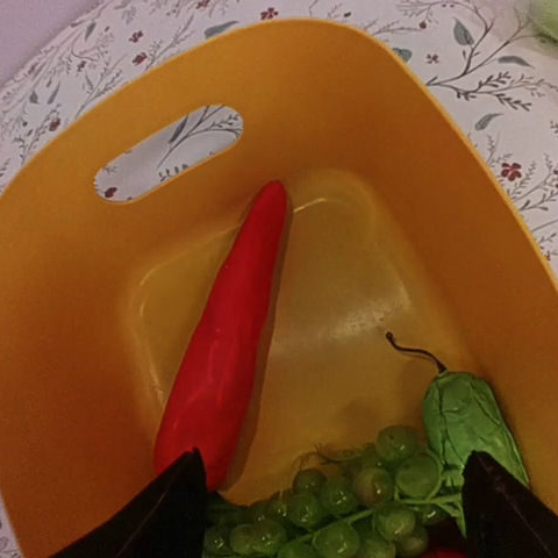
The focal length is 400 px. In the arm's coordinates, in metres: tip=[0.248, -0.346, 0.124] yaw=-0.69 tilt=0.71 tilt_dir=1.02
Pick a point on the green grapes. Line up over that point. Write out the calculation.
Green grapes: at (355, 500)
Going straight down, the gripper lands at: (360, 425)
Error right in the picture ≈ -0.001 m
Error up in the picture ≈ -0.033 m
Picture right, in the arm's axes = (cos(yaw), sin(yaw)) = (cos(-0.69), sin(-0.69)) = (0.771, -0.637)
Picture up, in the arm's axes = (-sin(yaw), cos(yaw)) = (0.637, 0.771)
Move = error right × picture right + error up × picture up = -0.001 × (0.771, -0.637) + (-0.033) × (0.637, 0.771) = (-0.022, -0.025) m
New position = tip + move = (0.248, -0.346) + (-0.022, -0.025) = (0.226, -0.371) m
Distance to move = √((-0.022)² + (-0.025)²) = 0.033 m
Lined up to begin with (within 0.02 m)? 0.033 ≥ 0.02, so no
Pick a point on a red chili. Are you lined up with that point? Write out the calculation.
Red chili: at (227, 349)
Going straight down, the gripper lands at: (360, 425)
Error right in the picture ≈ -0.062 m
Error up in the picture ≈ 0.039 m
Picture right, in the arm's axes = (cos(yaw), sin(yaw)) = (cos(-0.69), sin(-0.69)) = (0.771, -0.637)
Picture up, in the arm's axes = (-sin(yaw), cos(yaw)) = (0.637, 0.771)
Move = error right × picture right + error up × picture up = -0.062 × (0.771, -0.637) + 0.039 × (0.637, 0.771) = (-0.023, 0.070) m
New position = tip + move = (0.248, -0.346) + (-0.023, 0.070) = (0.225, -0.276) m
Distance to move = √((-0.023)² + 0.070²) = 0.074 m
Lined up (within 0.02 m)? 0.074 ≥ 0.02, so no
